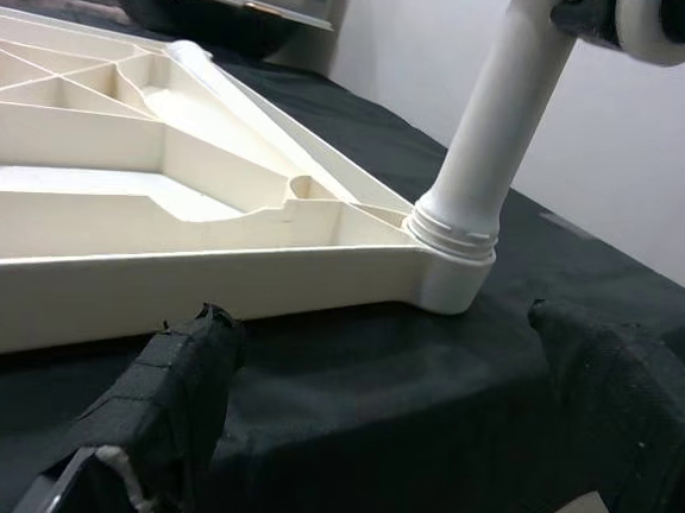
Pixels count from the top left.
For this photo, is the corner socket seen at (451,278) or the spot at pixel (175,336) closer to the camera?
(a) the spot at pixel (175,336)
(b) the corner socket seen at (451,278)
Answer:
(a) the spot at pixel (175,336)
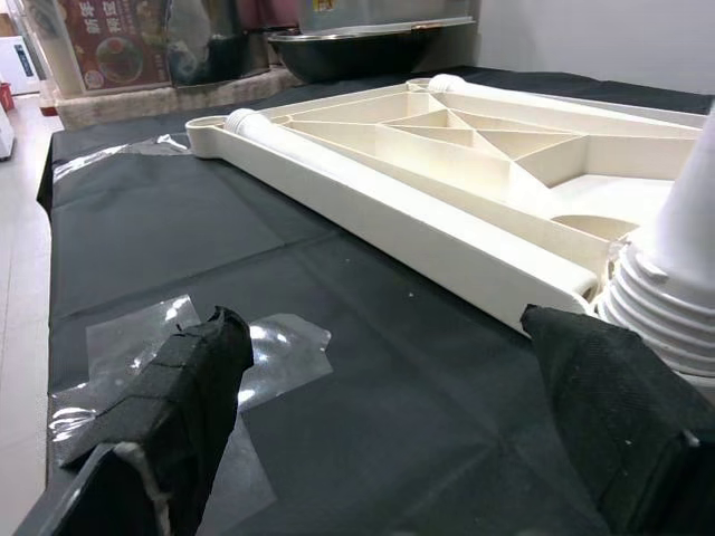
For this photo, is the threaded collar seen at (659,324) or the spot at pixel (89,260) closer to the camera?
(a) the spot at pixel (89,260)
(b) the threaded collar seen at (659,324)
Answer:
(b) the threaded collar seen at (659,324)
